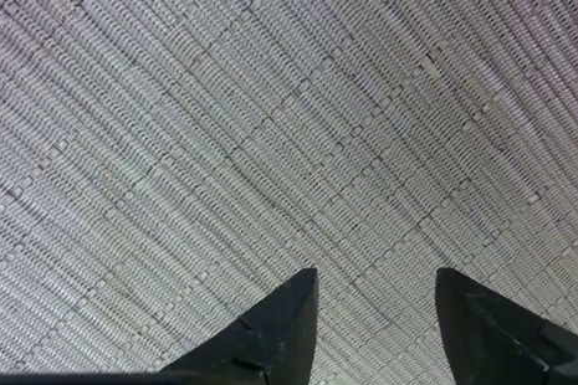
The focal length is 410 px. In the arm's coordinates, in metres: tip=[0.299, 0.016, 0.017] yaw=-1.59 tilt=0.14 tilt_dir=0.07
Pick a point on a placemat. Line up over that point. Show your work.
Placemat: at (265, 149)
Going straight down, the gripper lands at: (383, 264)
Error right in the image ≈ -0.037 m
Error up in the image ≈ 0.037 m
Image right, in the arm's axes = (cos(yaw), sin(yaw)) = (cos(-1.59), sin(-1.59)) = (-0.019, -1.000)
Image up, in the arm's axes = (-sin(yaw), cos(yaw)) = (1.000, -0.019)
Move = error right × image right + error up × image up = -0.037 × (-0.019, -1.000) + 0.037 × (1.000, -0.019) = (0.038, 0.036) m
Goal = tip + move = (0.299, 0.016) + (0.038, 0.036) = (0.337, 0.052) m
Distance to move = √(0.038² + 0.036²) = 0.052 m
Lined up before moving (within 0.02 m)? 0.052 ≥ 0.02, so no
